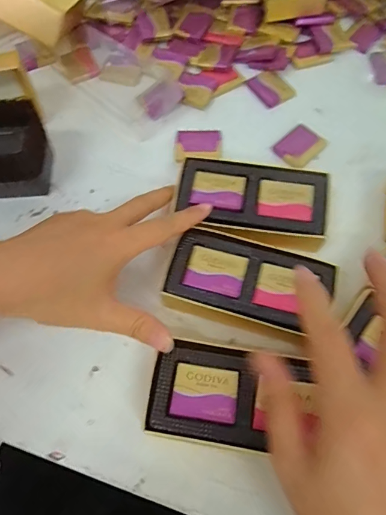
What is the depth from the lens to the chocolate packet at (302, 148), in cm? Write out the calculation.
Edges: (283, 161), (316, 133)
True size across the line of sight ≈ 3.8 cm
Size in pixels = √((316 - 283)² + (161 - 133)²) = 43 px
Focal length ≈ 400 px
Distance = focal length × true size / size in pixels = 400 × 3.8 / 43 = 35.3 cm
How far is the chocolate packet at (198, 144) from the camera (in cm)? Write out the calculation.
Edges: (174, 146), (221, 146)
True size across the line of sight ≈ 4.2 cm
Size in pixels = 221 - 174 = 47 px
Distance = focal length × true size / size in pixels = 400 × 4.2 / 47 = 35.7 cm
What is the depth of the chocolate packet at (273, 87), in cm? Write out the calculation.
Edges: (256, 75), (284, 102)
True size across the line of sight ≈ 3.7 cm
Size in pixels = √((284 - 256)² + (102 - 75)²) = 39 px
Distance = focal length × true size / size in pixels = 400 × 3.7 / 39 = 37.9 cm
